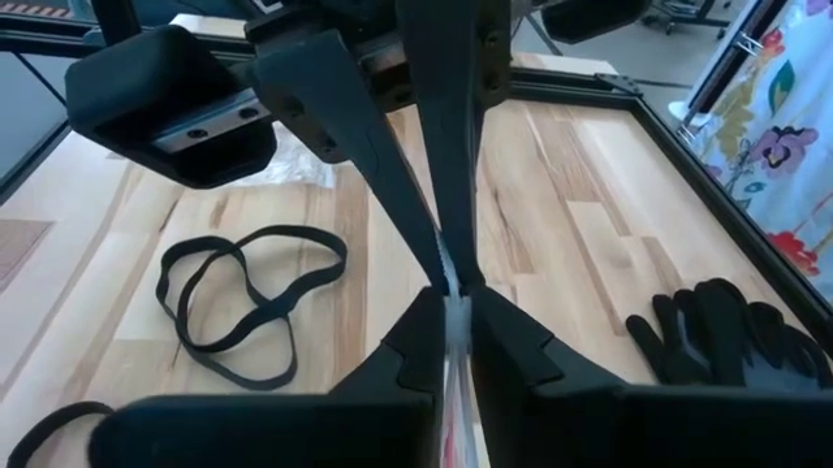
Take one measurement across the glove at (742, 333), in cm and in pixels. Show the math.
True size ≈ 14.6 cm
Opposite edges: (626, 327), (812, 338)
Size in the image = √((812 - 626)² + (338 - 327)²) = 186 px
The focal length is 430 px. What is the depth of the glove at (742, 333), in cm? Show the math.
Distance from the camera = focal length × true size / size in the image = 430 × 14.6 / 186 = 33.8 cm
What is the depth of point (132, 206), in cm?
38.5
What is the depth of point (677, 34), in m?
3.632
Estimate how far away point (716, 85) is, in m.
1.494
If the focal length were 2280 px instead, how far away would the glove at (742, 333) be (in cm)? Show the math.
Distance from the camera = focal length × true size / size in the image = 2280 × 14.6 / 186 = 179.0 cm
